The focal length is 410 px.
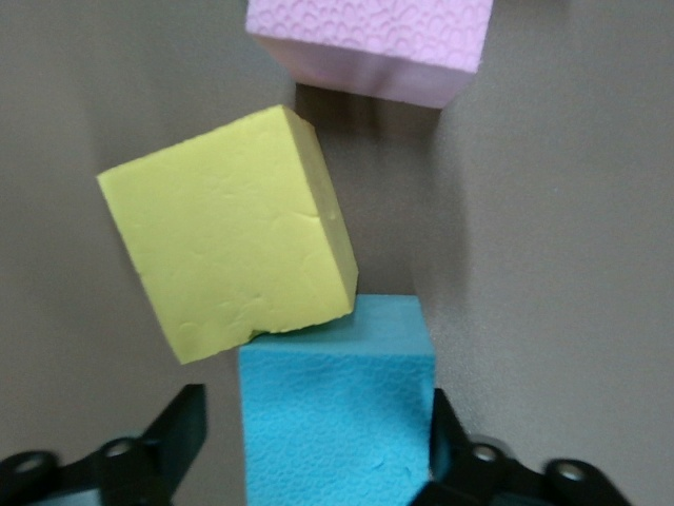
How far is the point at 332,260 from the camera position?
0.117 m

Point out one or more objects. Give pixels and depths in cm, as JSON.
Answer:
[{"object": "pink block", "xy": [368, 49], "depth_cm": 10.2}, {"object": "blue block", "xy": [338, 368], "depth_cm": 12.2}, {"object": "yellow block", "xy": [232, 232], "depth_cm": 11.7}]

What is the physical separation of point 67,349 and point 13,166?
0.088 metres

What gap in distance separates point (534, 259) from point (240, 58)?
0.147 metres

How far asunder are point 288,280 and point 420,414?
0.186ft

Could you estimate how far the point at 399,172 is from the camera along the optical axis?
168 mm

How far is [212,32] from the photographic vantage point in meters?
0.163

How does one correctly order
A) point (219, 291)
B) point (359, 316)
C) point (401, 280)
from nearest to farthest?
point (219, 291) < point (359, 316) < point (401, 280)

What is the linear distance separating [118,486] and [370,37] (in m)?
0.119

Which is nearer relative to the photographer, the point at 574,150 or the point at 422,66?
the point at 422,66

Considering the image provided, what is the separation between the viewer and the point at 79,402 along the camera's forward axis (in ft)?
0.665

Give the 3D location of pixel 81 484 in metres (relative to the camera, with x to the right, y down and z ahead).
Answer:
(-0.063, 0.055, 0.099)

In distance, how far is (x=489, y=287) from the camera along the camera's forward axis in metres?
0.174

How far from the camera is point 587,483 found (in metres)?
0.094

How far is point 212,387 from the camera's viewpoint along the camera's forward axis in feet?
0.640

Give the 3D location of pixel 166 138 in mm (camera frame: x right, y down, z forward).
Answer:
(-74, -51, 173)

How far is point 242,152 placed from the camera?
0.112 metres
